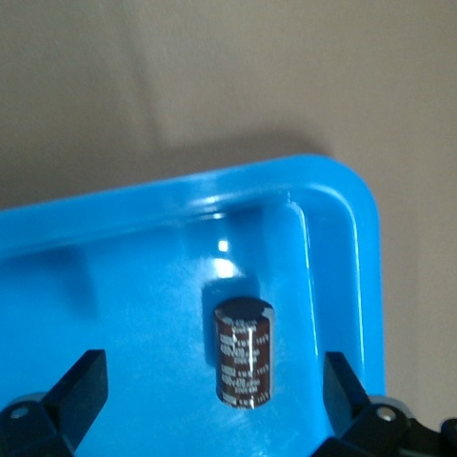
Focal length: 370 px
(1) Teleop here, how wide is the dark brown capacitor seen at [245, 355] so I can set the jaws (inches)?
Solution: I'd estimate 1.0in.
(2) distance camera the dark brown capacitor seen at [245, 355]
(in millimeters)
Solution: Estimated at 169mm.
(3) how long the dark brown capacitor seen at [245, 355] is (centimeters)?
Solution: Roughly 5.2cm.
